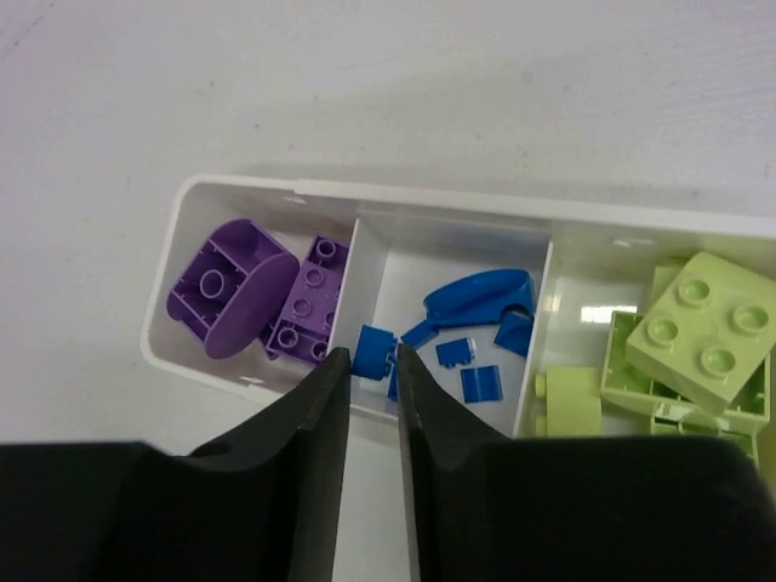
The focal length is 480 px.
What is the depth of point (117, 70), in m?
0.381
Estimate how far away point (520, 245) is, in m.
0.203
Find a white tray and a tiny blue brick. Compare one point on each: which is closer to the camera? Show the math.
White tray: pixel (591, 255), depth ≈ 19.1 cm
Tiny blue brick: pixel (480, 382), depth ≈ 21.8 cm
Compare the depths: 19.1 < 21.8
Answer: white tray
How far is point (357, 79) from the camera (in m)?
0.285
